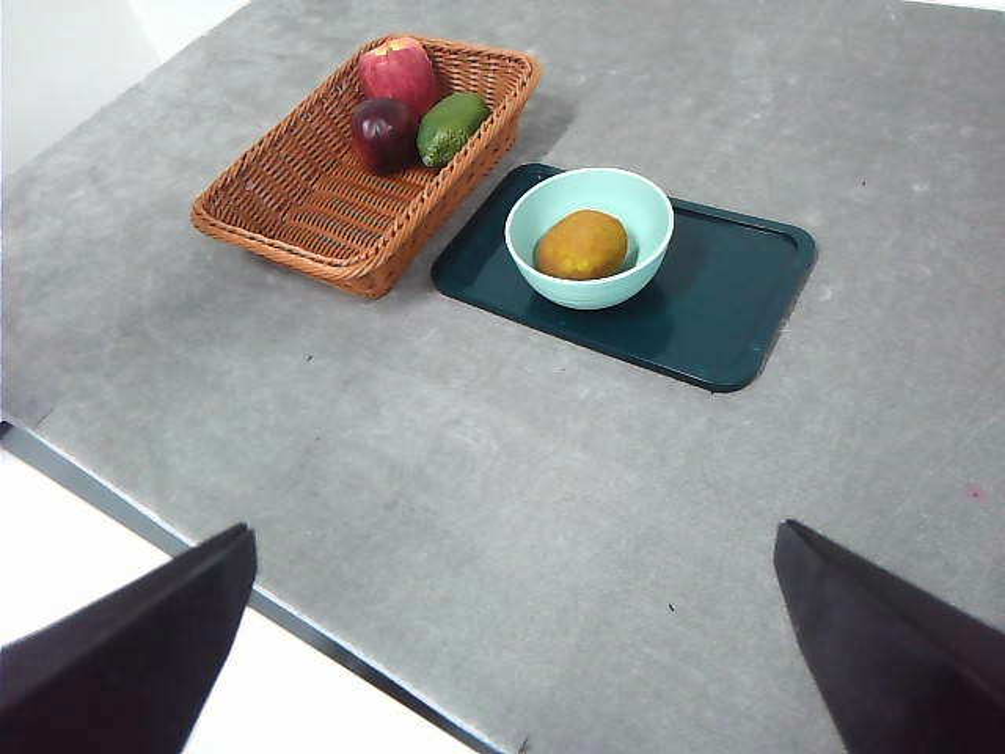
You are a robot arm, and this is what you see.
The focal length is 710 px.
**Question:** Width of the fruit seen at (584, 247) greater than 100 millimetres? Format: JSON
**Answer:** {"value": false}

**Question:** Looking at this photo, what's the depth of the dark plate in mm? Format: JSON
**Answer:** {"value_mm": 507}

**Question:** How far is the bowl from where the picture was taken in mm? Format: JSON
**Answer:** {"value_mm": 541}

